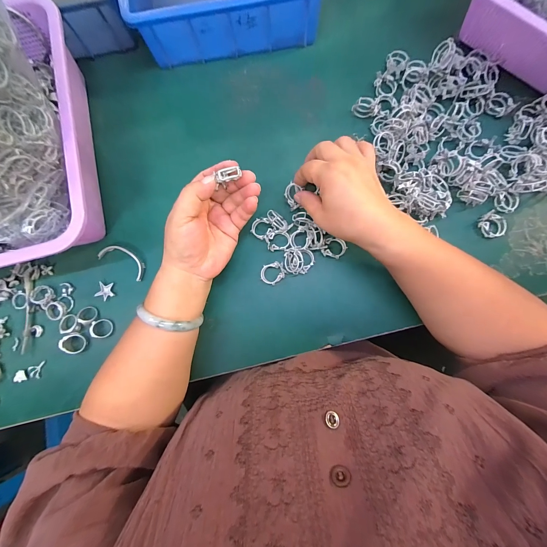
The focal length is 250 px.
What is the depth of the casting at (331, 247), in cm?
30.6
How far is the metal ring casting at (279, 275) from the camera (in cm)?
30.9
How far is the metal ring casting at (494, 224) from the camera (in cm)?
30.6
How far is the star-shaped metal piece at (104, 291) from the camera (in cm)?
32.3
